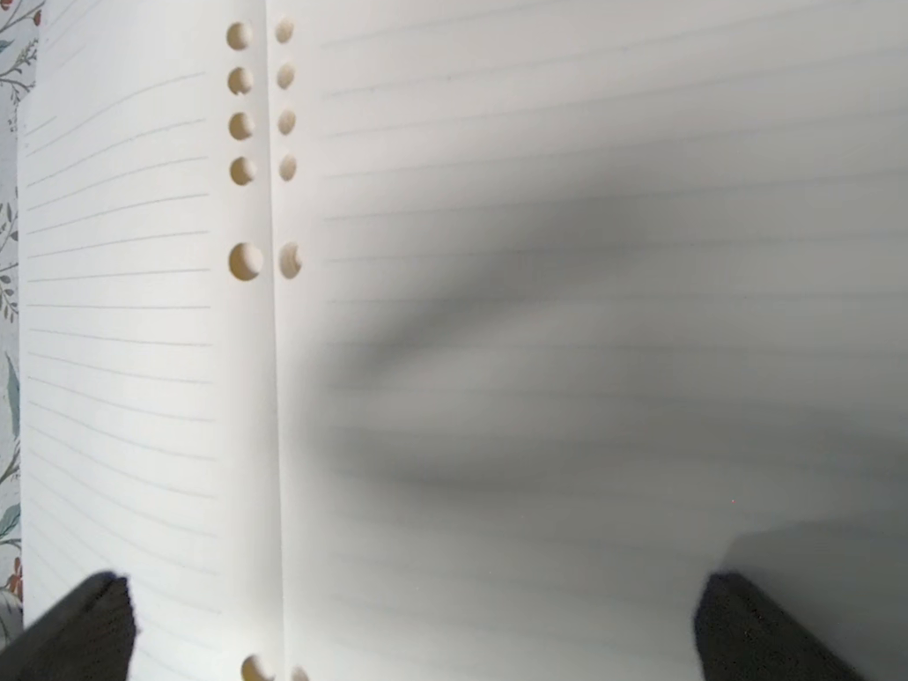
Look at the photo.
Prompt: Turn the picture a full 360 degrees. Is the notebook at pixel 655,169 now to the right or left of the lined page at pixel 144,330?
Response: right

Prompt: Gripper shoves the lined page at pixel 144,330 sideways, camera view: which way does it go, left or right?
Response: left

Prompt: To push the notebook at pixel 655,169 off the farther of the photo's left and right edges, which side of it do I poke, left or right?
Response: right

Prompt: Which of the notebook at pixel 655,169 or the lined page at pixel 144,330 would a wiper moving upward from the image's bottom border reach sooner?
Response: the lined page

